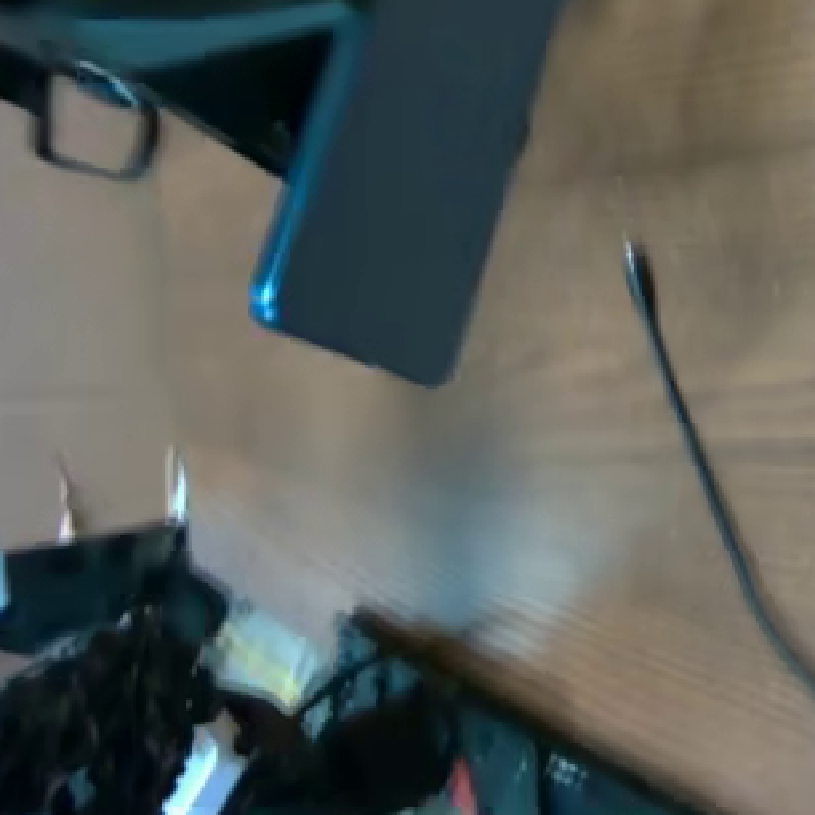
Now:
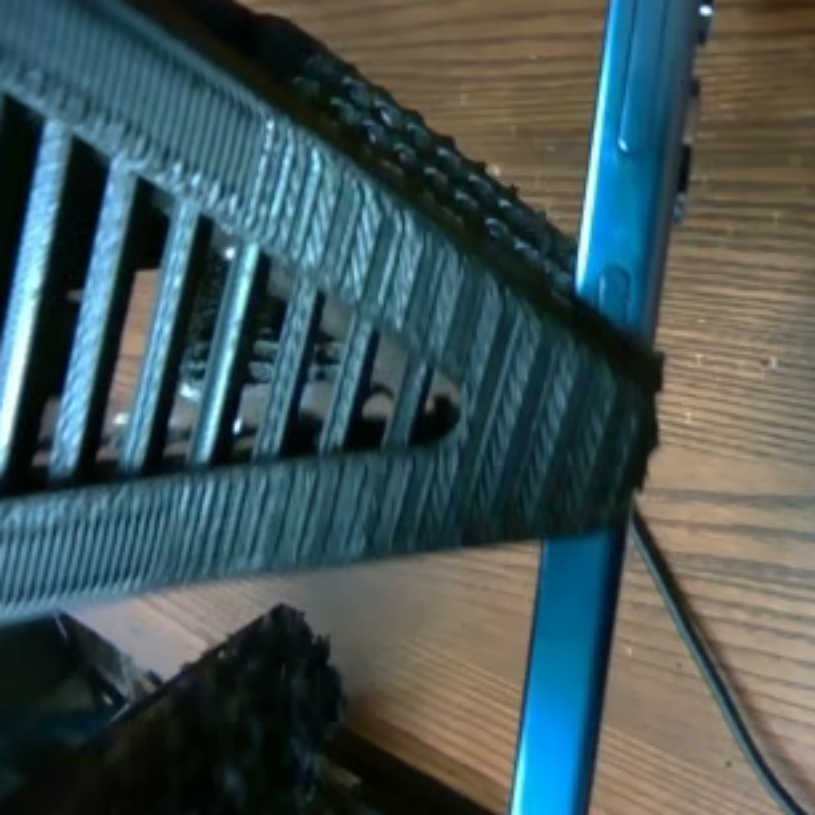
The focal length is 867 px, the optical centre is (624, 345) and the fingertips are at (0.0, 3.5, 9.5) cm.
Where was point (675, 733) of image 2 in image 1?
[702, 601]
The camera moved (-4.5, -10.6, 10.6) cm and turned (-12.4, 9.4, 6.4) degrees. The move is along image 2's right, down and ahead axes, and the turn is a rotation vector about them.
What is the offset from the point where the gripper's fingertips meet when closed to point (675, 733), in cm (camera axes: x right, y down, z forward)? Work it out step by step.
Same point in image 1: (702, 601)
Lens distortion: small
Corrected for the turn = (702, 601) rotated by (12.4, -9.4, -6.4) degrees = (576, 404)
Shift in y = 404 - 733 = -329 px
Pixels from centre = 404 - 345 = 59 px
Depth = (focal length * move down - pixels from centre * move ahead) / shift = (867 * (-10.6) - 59 * 10.6) / (-329) = (-9190.2 - 625.4) / (-329) = -9815.6 / (-329) = 29.8 cm
Right of the camera = (x - centre x) * depth / focal length = (675 - 624) * 29.8 / 867 = 1.8 cm
Down from the camera = (y - centre y) * depth / focal length = (733 - 345) * 29.8 / 867 = 13.3 cm
Offset = (right, down, depth) - fingertips = (1.8, 13.3, 29.8) - (0.0, 3.5, 9.5) = (1.8, 9.8, 20.3) cm
Between the fingers? no
